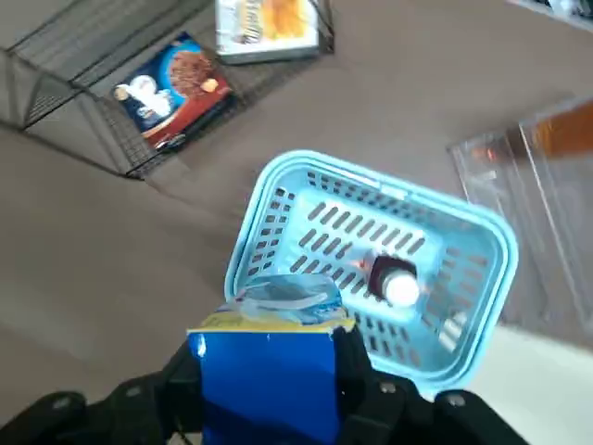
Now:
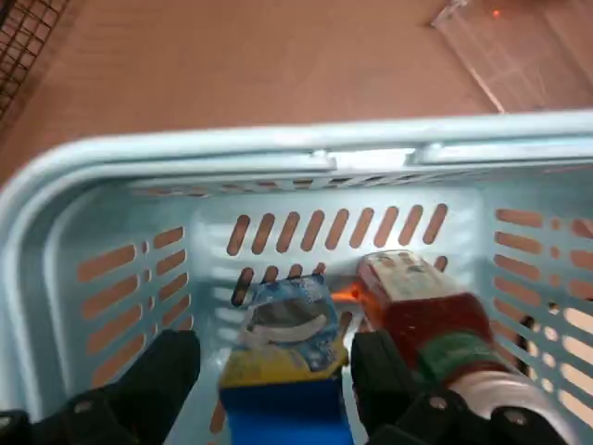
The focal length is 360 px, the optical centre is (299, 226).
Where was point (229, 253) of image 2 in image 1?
[308, 218]
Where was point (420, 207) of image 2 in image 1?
[411, 234]
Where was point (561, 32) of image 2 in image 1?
[510, 178]
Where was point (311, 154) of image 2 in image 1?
[374, 182]
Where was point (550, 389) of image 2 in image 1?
[436, 333]
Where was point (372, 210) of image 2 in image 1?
[386, 226]
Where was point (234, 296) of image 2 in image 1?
[301, 240]
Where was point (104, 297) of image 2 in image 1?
[274, 204]
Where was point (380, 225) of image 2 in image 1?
[388, 235]
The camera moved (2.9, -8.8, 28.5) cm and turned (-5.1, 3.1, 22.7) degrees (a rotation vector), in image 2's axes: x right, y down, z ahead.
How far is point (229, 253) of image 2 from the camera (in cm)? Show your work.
Same point in image 1: (308, 218)
Lens distortion: small
Corrected for the turn = (308, 218) rotated by (5.1, -3.1, -22.7) degrees = (279, 188)
Parallax in y = 188 - 253 = -65 px
Pixels from centre = 188 - 226 = -38 px
Depth = (focal length × move down - pixels from centre × move ahead) / parallax = (360 × (-8.8) - (-38) × 28.5) / (-65) = (-3168 - (-1083)) / (-65) = -2085 / (-65) = 32.1 cm
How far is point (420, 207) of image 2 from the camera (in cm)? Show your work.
Same point in image 1: (411, 234)
Lens distortion: small
Corrected for the turn = (411, 234) rotated by (5.1, -3.1, -22.7) degrees = (379, 163)
Parallax in y = 163 - 207 = -44 px
Pixels from centre = 163 - 226 = -63 px
Depth = (focal length × move down - pixels from centre × move ahead) / parallax = (360 × (-8.8) - (-63) × 28.5) / (-44) = (-3168 - (-1795.5)) / (-44) = -1372.5 / (-44) = 31.2 cm
